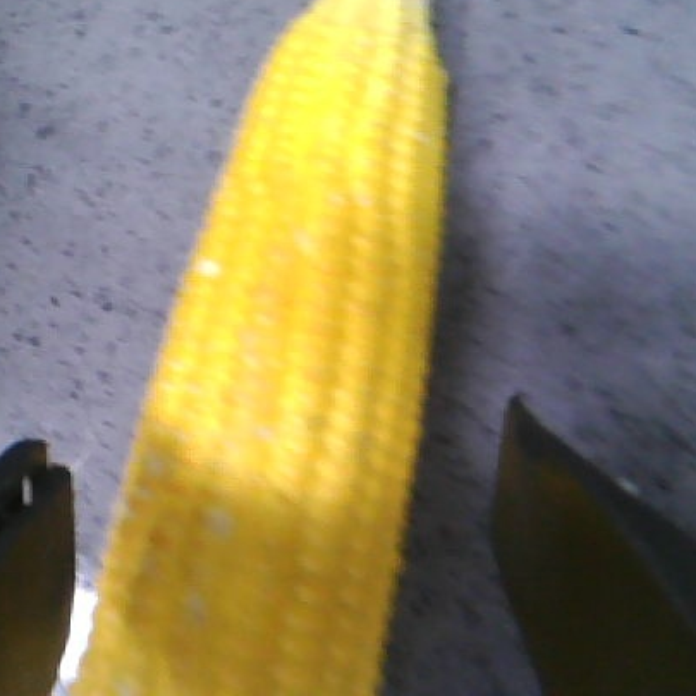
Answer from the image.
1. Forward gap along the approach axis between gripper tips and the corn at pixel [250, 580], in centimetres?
About 0.8 cm.
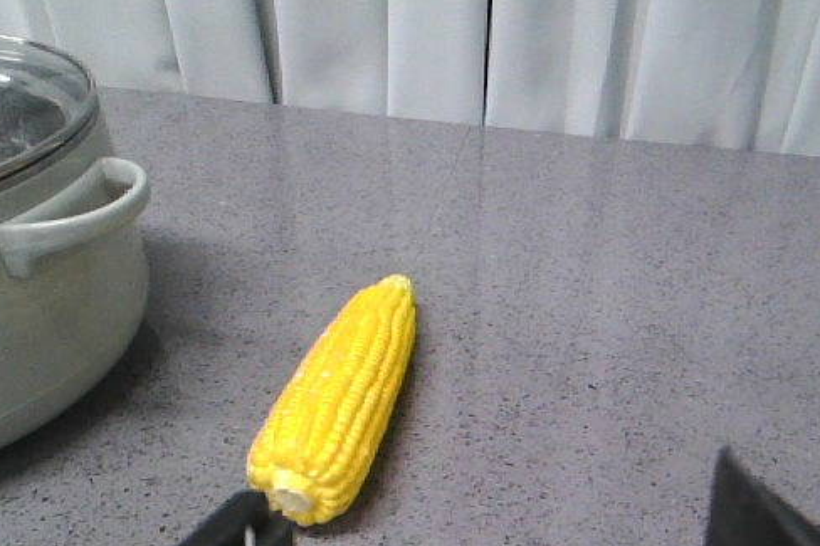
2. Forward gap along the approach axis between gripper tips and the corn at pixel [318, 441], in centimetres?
About 21.0 cm.
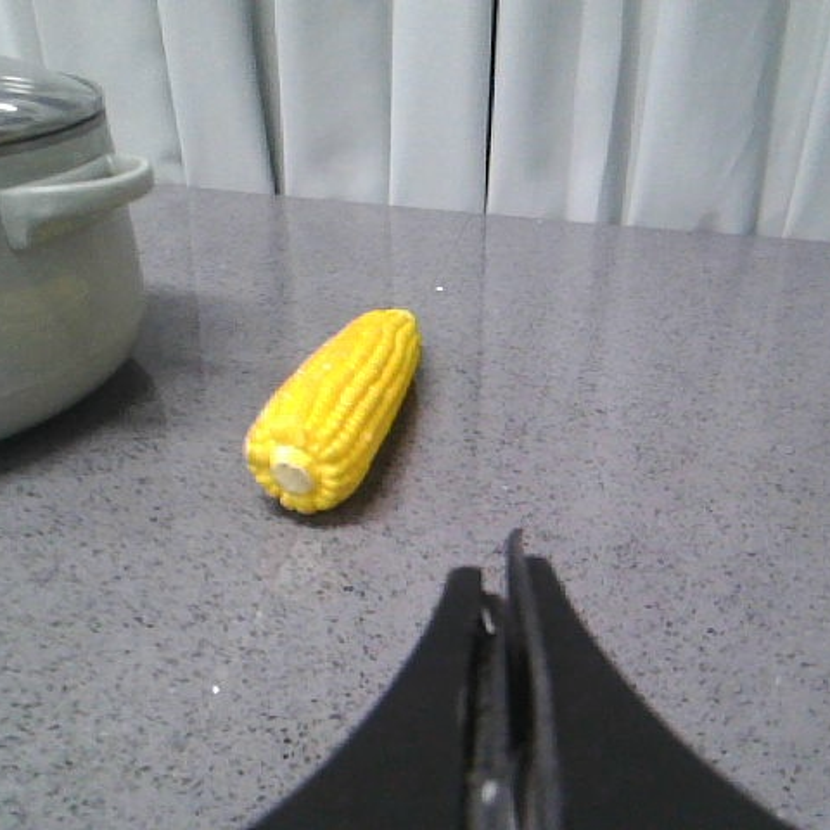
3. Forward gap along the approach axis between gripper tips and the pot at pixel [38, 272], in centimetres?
About 25.9 cm.
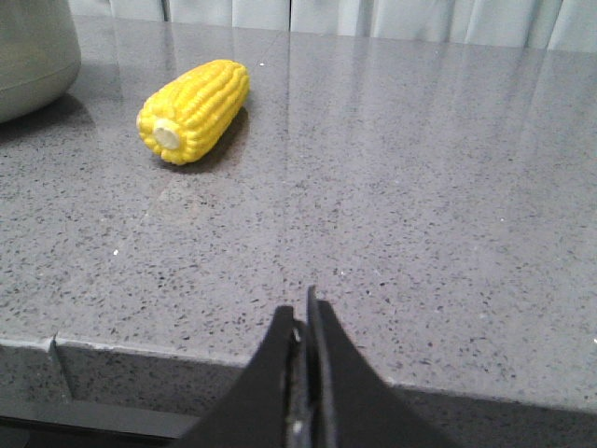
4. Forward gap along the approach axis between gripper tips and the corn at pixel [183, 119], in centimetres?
About 19.5 cm.
